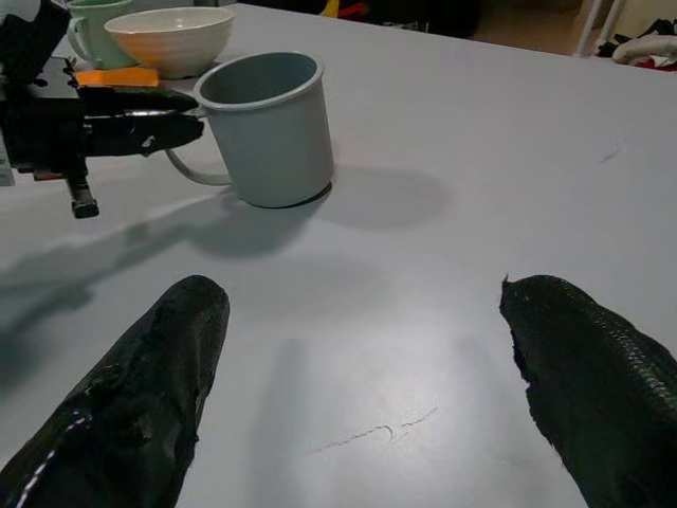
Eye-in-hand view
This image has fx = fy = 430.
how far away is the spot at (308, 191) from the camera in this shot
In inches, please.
12.2
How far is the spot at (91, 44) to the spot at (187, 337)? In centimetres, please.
64.4
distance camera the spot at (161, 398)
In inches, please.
2.6
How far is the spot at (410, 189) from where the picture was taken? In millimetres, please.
315
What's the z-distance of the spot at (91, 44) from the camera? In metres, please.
0.571
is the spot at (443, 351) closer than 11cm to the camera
Nope.
